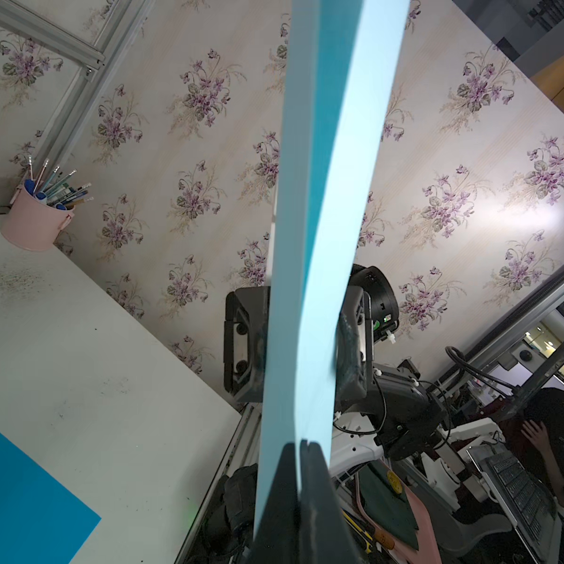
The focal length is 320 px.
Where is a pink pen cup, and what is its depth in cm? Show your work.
Pixel: (34, 224)
Edge pixels: (21, 248), (44, 204)
Size in pixels = √((44 − 21)² + (248 − 204)²) = 50 px
True size ≈ 11.1 cm
Distance from the camera = focal length × true size / size in pixels = 320 × 11.1 / 50 = 71.0 cm
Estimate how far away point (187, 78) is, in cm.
70.4
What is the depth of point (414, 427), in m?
0.481
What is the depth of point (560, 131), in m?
0.629
